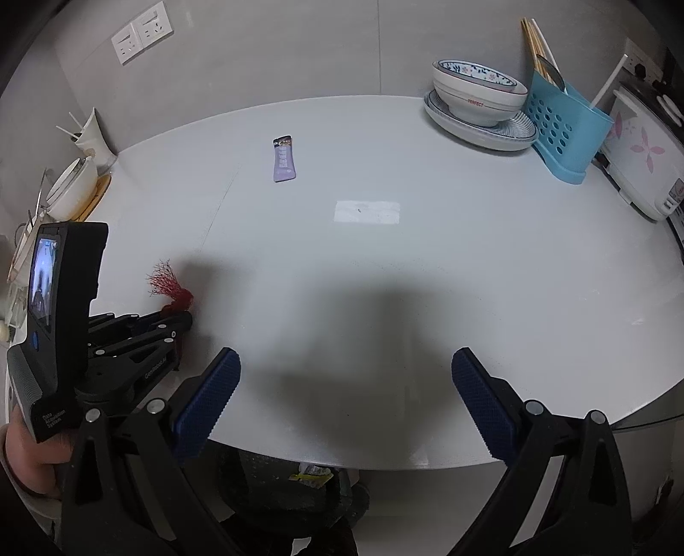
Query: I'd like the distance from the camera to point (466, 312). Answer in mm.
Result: 208mm
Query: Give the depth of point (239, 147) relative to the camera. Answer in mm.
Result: 356mm
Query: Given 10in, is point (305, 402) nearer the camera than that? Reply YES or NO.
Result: YES
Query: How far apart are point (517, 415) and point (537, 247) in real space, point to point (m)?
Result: 0.242m
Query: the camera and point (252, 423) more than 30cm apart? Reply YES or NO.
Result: NO
